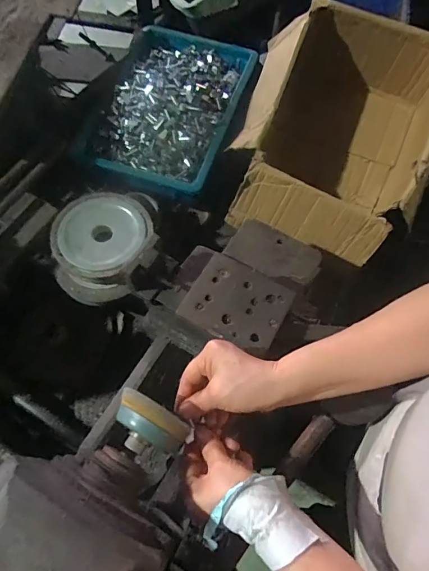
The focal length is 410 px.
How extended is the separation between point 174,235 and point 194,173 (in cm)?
12.6

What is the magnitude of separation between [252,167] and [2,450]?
570 millimetres

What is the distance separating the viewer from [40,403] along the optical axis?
64.6cm

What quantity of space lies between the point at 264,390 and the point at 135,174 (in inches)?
19.82

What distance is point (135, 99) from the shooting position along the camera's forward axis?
76.6cm

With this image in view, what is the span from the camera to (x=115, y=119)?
0.774 metres

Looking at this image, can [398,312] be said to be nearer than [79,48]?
Yes

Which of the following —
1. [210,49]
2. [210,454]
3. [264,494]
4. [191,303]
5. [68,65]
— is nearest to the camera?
[264,494]

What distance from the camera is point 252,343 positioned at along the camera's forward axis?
0.454 m

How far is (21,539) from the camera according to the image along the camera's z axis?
0.895ft

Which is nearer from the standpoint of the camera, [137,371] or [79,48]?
[137,371]

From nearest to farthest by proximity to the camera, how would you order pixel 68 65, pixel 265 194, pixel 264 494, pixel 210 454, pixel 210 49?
pixel 264 494, pixel 210 454, pixel 265 194, pixel 210 49, pixel 68 65

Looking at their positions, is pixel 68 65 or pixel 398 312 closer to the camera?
pixel 398 312

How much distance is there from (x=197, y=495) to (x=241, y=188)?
19.46 inches

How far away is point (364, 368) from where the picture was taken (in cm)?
35.8

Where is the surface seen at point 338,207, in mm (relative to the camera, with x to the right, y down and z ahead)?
(202, -127, 667)

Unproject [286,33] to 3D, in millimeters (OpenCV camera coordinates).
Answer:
(130, -456, 739)

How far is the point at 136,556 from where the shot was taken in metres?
0.282

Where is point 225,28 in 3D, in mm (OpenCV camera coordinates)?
(27, -640, 1018)

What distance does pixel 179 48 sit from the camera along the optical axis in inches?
33.50

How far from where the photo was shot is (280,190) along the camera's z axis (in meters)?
0.690

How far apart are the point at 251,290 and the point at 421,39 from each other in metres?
0.566

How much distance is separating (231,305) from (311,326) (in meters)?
0.104
